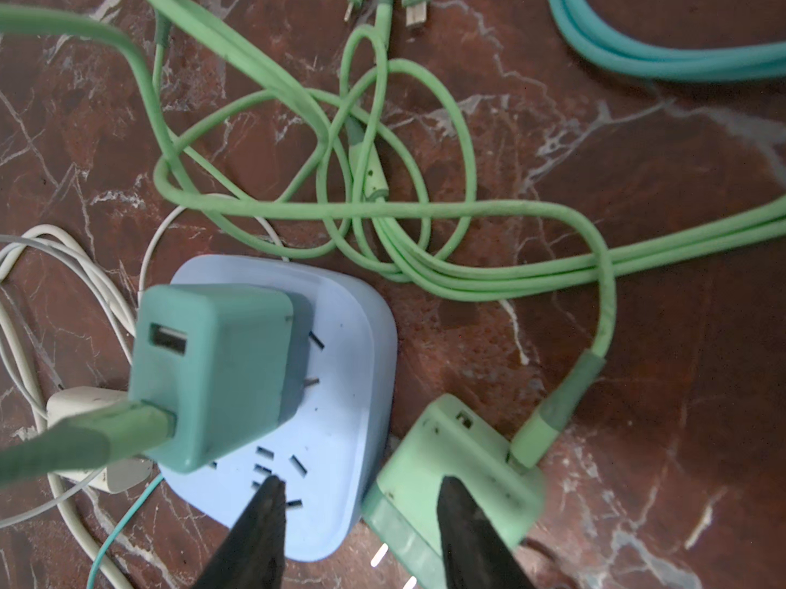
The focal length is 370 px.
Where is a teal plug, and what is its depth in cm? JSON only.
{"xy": [213, 348], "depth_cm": 8.4}
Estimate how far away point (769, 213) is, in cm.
9.3
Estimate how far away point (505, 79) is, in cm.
12.6
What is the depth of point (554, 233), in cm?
12.0
